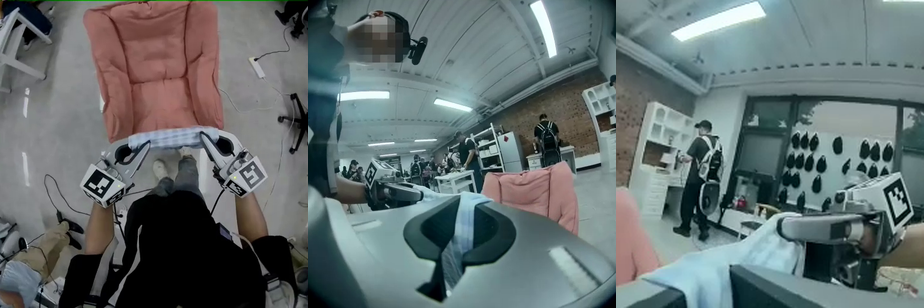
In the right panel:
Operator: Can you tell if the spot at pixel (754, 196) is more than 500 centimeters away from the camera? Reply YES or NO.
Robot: NO
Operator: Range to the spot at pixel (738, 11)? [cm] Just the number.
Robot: 170.6
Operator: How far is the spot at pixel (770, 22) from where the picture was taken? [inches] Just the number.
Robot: 87.1
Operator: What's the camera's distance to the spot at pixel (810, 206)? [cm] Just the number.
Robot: 306.0
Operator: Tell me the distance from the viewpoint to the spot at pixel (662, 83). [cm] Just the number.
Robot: 316.6
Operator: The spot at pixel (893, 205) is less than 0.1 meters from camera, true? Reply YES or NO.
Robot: NO
